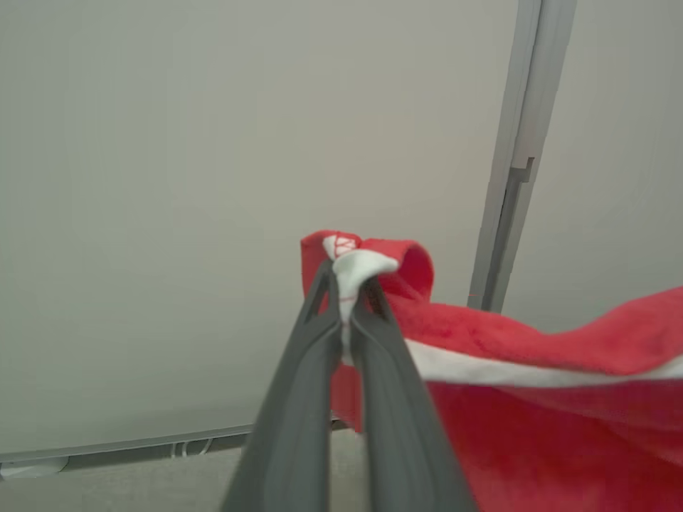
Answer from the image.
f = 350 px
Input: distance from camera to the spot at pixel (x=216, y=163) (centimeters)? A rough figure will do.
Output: 40 centimeters from the camera.
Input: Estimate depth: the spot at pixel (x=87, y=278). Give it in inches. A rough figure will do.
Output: Looks like 18 inches.
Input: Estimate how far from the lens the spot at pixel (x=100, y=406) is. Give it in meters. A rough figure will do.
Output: The camera is 0.55 meters from the spot at pixel (x=100, y=406).
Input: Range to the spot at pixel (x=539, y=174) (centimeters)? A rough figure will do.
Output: 44 centimeters or so.
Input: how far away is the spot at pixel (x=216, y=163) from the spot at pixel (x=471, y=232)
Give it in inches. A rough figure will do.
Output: 13 inches
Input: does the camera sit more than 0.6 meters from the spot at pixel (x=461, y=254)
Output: no
